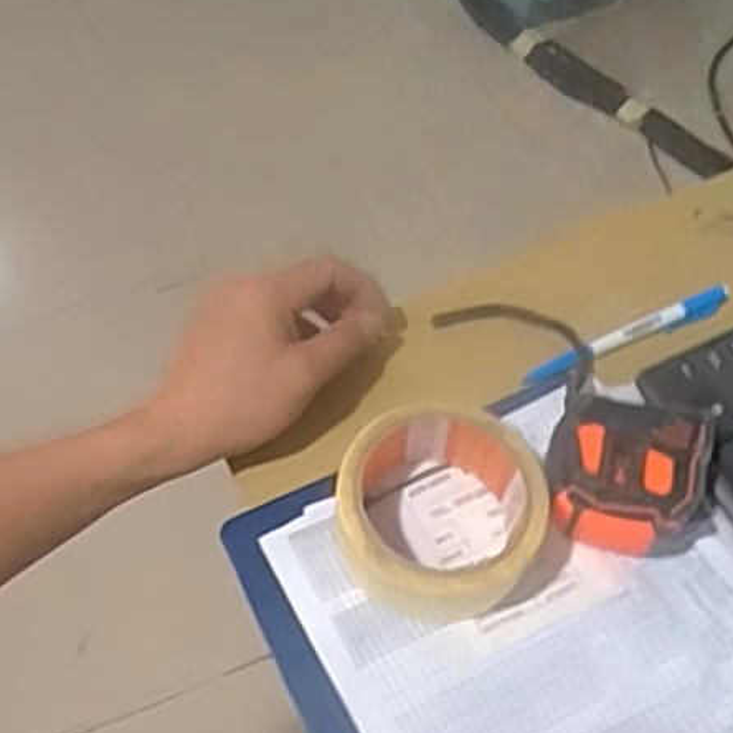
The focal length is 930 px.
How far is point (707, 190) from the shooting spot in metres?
0.617

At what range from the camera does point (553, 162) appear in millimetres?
2463

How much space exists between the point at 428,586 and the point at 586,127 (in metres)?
2.136

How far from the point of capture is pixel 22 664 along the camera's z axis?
4.794ft

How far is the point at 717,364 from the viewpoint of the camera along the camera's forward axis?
20.96 inches

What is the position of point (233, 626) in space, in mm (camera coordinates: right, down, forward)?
(-224, 434, 1516)

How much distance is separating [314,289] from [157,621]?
3.714 ft

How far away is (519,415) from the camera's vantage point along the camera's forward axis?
1.736ft

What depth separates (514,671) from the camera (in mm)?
442

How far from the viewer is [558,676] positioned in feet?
1.452

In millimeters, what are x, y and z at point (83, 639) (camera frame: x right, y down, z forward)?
(-465, 448, 1471)

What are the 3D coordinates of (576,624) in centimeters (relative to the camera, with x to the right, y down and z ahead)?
(10.0, 12.6, 45.7)

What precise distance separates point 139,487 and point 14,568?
3.05 inches

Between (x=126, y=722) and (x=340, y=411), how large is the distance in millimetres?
1183

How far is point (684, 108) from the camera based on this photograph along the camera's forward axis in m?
2.239

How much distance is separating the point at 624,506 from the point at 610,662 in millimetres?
74

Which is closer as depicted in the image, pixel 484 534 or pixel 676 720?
pixel 676 720

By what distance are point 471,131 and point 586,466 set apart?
2314 millimetres

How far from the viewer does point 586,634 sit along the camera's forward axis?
0.454 m
